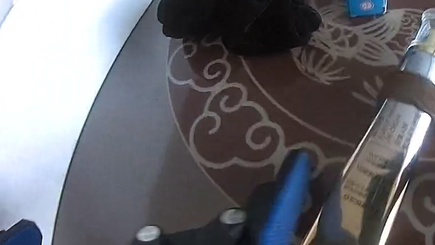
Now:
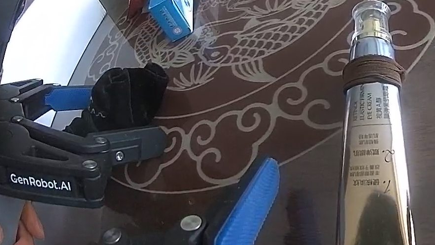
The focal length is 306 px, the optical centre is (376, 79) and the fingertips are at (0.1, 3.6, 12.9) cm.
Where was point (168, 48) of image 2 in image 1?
[336, 22]
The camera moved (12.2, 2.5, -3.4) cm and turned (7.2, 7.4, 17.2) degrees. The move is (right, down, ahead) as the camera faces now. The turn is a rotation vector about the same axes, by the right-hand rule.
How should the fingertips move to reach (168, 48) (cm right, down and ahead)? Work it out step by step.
Same point in image 1: (336, 22)
Lens distortion: too large to triangulate
Estimated depth ≈ 20.6 cm
Right of the camera ≈ -17.0 cm
Down from the camera ≈ -2.5 cm
Offset = (right, down, depth) − fingertips = (-17.0, -2.5, 20.6) − (0.1, 3.6, 12.9) = (-17.1, -6.1, 7.7) cm
Between the fingers? no
